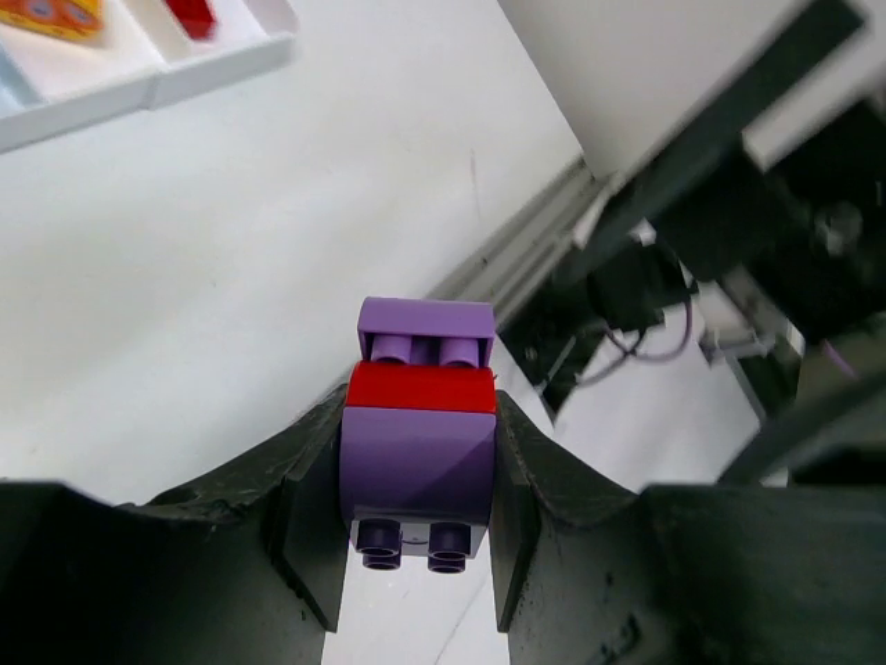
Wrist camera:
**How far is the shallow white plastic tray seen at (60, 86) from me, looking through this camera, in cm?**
33.6

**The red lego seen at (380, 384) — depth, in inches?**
4.7

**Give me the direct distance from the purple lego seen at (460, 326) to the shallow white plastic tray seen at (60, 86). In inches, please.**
14.0

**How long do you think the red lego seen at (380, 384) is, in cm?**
3.1

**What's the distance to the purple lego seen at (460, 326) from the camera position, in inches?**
5.0

